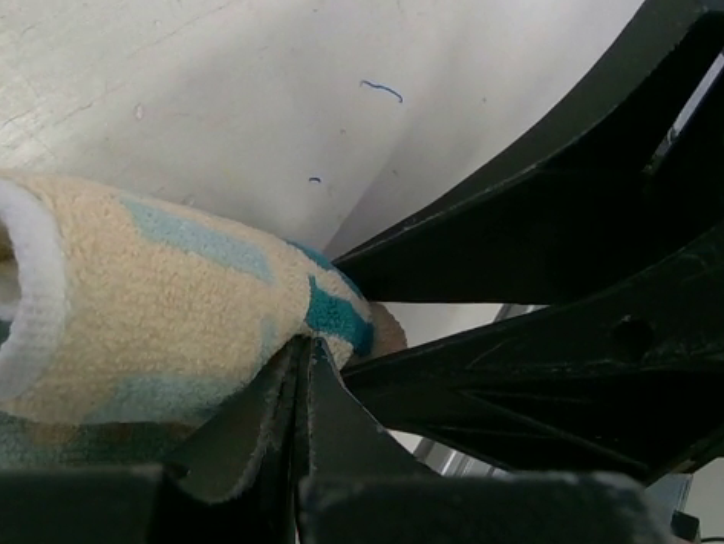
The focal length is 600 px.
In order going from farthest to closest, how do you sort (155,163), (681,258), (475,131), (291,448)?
(475,131) → (155,163) → (681,258) → (291,448)

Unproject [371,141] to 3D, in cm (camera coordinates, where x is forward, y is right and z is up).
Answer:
(19.6, 0.3, 4.3)

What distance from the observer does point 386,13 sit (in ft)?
0.636

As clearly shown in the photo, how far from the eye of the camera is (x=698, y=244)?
107 mm

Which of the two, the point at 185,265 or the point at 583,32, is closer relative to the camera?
the point at 185,265

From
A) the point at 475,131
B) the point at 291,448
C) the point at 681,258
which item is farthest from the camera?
the point at 475,131

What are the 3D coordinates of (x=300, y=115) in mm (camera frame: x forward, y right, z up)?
(169, -18, 45)

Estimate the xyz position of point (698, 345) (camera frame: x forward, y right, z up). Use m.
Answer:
(0.102, 0.057, -0.012)

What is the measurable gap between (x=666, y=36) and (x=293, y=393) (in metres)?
0.107

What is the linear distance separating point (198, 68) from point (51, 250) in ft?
0.265

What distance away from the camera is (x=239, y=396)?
0.106 meters

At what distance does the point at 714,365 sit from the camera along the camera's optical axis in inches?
4.45

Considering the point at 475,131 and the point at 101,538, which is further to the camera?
the point at 475,131

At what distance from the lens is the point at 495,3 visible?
25.0 cm

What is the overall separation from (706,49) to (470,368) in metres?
0.084

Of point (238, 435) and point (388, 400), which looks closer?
point (238, 435)

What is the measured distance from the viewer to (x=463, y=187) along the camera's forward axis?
0.161 metres

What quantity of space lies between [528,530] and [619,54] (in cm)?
13.4

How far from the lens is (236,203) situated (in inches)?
6.11

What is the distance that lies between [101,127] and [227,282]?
0.048m

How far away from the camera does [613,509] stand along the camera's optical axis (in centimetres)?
3.4

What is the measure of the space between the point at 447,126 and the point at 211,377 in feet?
0.532

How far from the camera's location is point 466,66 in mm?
238
